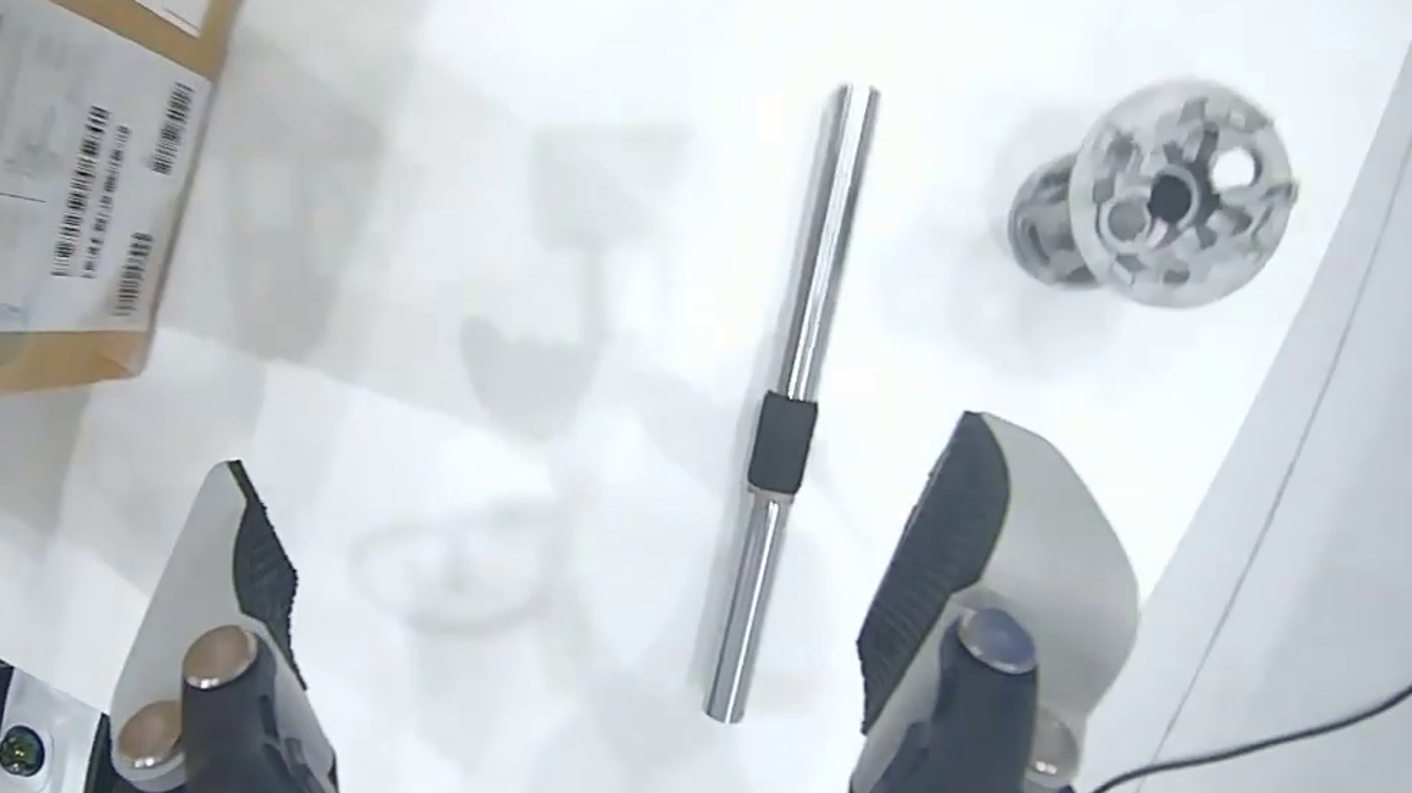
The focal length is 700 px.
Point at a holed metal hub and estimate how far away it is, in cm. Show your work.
Position in the image: (1149, 216)
Edge pixels: (1091, 127), (1227, 296)
Size in pixels = sqrt((1227 - 1091)**2 + (296 - 127)**2) = 217 px
Physical size ~ 6.0 cm
Depth = focal length * physical size / size in pixels = 700 * 6.0 / 217 = 19.4 cm
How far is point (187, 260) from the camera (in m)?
0.280
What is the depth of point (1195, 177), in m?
0.182
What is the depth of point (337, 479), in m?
0.280
